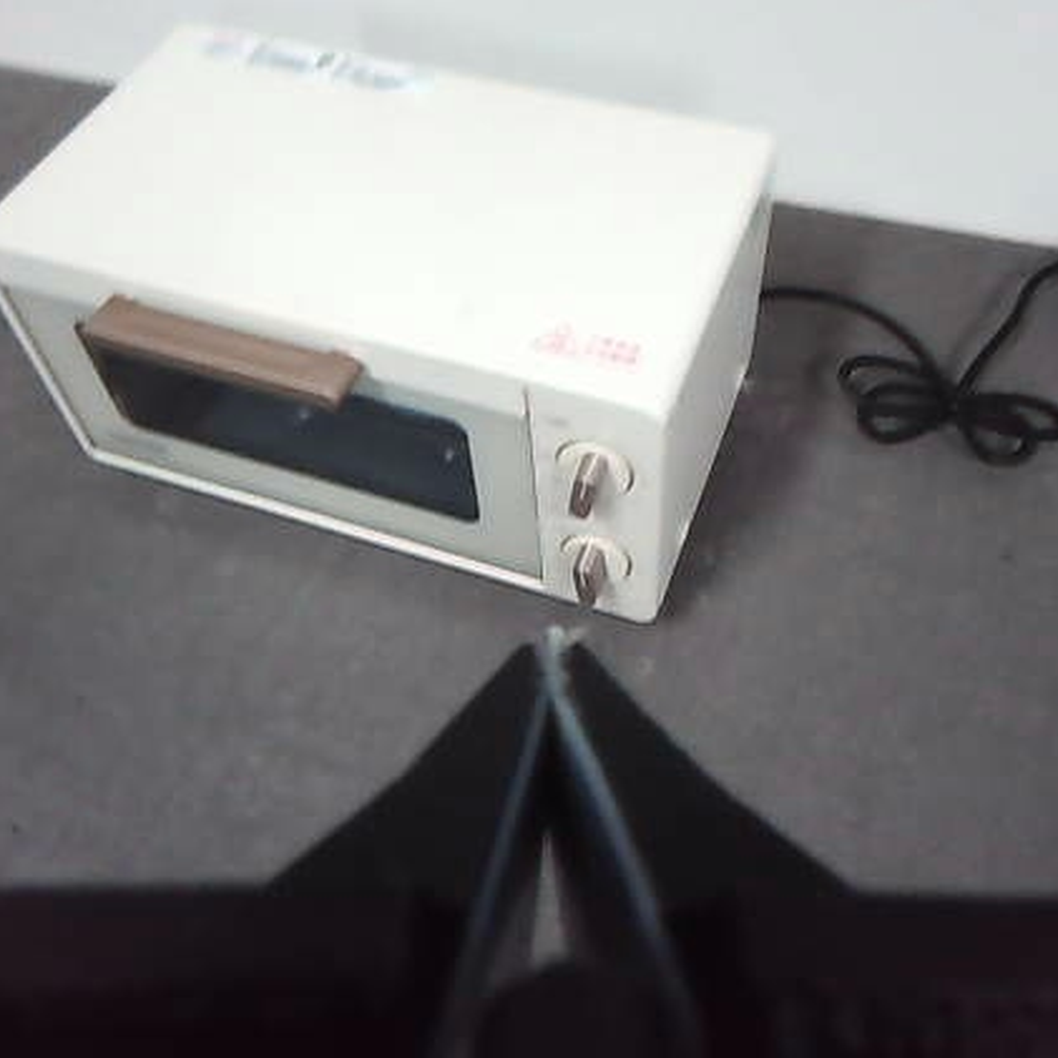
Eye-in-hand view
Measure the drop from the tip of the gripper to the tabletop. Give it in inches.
Approximately 17.4 inches

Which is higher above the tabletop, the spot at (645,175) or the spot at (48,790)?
The spot at (645,175)

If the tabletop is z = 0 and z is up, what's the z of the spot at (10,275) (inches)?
Approximately 7.1 inches

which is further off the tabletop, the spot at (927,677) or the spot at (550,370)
The spot at (550,370)

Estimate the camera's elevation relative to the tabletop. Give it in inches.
Approximately 22.1 inches

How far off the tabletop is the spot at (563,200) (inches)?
Approximately 8.0 inches

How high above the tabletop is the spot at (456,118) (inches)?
Approximately 8.0 inches

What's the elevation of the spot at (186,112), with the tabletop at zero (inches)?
Approximately 7.9 inches

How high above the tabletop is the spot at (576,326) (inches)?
Approximately 8.1 inches

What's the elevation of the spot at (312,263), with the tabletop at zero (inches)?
Approximately 8.0 inches

